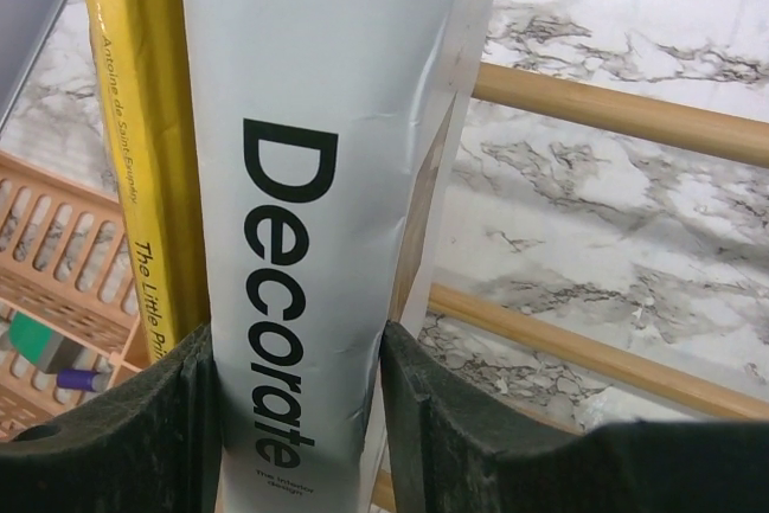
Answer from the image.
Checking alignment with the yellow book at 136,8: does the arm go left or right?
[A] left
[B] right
A

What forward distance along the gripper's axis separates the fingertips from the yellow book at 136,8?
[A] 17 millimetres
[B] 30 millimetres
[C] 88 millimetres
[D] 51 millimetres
A

